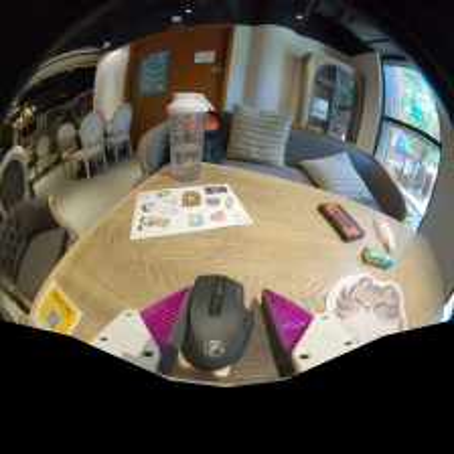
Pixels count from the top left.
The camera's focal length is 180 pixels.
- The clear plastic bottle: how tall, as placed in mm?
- As it sits, the clear plastic bottle is 212 mm tall.
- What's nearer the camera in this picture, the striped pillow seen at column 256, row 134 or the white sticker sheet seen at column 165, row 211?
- Of the striped pillow seen at column 256, row 134 and the white sticker sheet seen at column 165, row 211, the one in front from the camera's view is the white sticker sheet.
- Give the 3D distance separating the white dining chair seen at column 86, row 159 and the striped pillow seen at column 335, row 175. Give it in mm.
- In the real scene, the white dining chair seen at column 86, row 159 and the striped pillow seen at column 335, row 175 are separated by 2874 mm, point to point.
